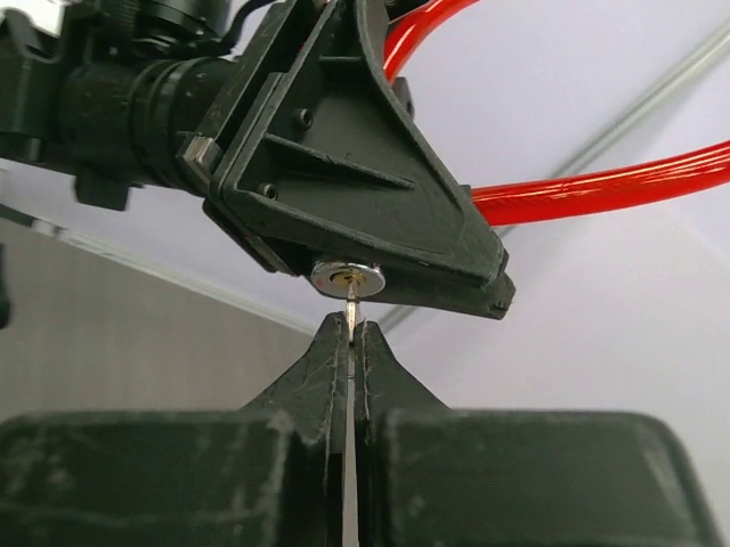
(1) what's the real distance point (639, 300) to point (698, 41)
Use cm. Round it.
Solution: 45 centimetres
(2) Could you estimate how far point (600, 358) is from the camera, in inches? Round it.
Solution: 31 inches
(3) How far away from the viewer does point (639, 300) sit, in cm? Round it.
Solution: 77 centimetres
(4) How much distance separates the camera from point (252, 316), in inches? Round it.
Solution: 32 inches
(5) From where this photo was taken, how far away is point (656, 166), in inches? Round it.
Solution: 6 inches
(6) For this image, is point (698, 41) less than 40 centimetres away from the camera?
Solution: no
